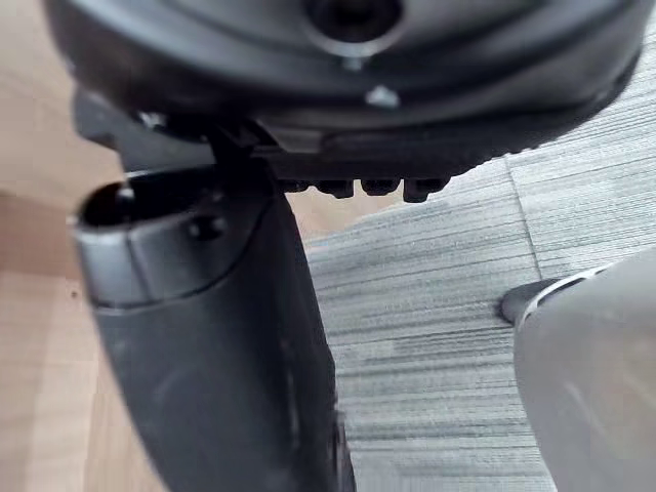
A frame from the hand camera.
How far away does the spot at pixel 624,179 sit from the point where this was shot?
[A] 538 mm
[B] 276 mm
[A] 538 mm
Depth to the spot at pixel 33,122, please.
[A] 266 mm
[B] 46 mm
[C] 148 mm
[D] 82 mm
[A] 266 mm
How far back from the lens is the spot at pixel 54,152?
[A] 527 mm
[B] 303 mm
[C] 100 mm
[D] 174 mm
[B] 303 mm
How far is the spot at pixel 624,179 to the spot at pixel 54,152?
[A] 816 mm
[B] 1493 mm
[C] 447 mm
[A] 816 mm
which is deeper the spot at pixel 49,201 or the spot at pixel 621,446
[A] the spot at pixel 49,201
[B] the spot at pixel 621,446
[A] the spot at pixel 49,201
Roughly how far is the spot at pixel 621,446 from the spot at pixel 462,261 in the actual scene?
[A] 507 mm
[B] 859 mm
[A] 507 mm
